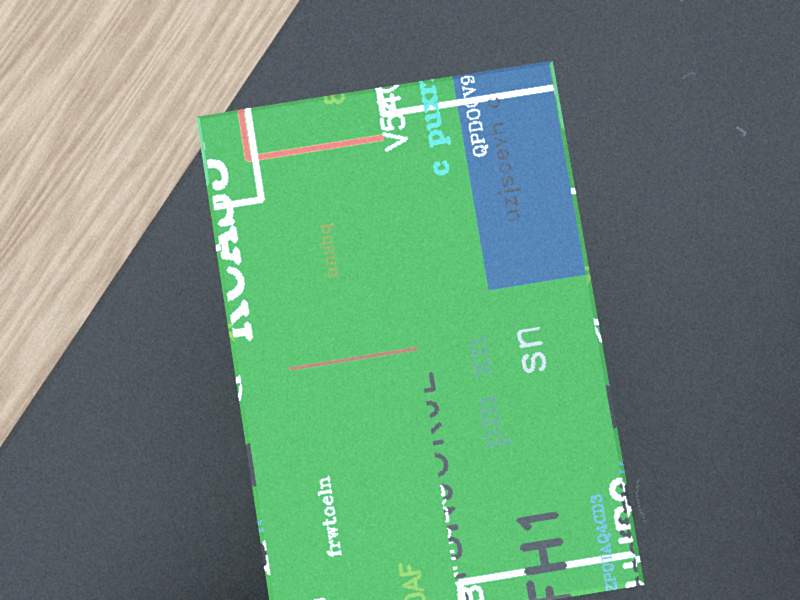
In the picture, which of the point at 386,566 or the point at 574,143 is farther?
the point at 574,143

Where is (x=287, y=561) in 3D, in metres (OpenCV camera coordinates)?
(-0.019, 0.044, 0.304)

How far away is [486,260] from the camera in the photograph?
0.311m

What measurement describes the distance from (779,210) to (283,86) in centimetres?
13.4

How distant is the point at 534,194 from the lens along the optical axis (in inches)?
12.28

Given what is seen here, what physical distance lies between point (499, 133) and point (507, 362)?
4.0 centimetres

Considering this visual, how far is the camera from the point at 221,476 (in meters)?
0.465

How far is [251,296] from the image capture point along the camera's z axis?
0.310 metres

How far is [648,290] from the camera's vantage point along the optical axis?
1.546ft

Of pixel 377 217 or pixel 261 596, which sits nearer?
pixel 377 217

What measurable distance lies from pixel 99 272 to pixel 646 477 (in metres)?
0.891

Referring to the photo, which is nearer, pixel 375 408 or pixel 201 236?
pixel 375 408

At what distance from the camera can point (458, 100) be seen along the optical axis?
1.030 feet

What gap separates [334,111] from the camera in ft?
1.029

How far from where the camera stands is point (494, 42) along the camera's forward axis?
1.571 ft

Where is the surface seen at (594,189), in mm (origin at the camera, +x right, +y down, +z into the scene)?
(51, -29, 474)

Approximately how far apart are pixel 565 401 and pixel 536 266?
2.4cm
